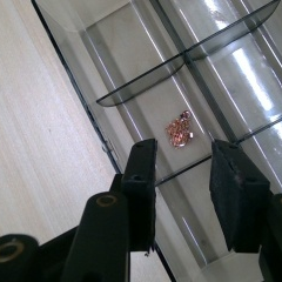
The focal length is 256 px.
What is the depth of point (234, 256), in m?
0.159
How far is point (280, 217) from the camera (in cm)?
6.2
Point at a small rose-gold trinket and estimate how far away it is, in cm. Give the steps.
Pixel: (180, 128)
Opposite edges: (170, 141), (190, 121)
Apparent span = √((190 - 170)² + (141 - 121)²) = 28 px
Actual span ≈ 1.8 cm
Distance = focal length · actual span / apparent span = 256 · 1.8 / 28 = 16.5 cm
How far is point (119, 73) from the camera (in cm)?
17.5
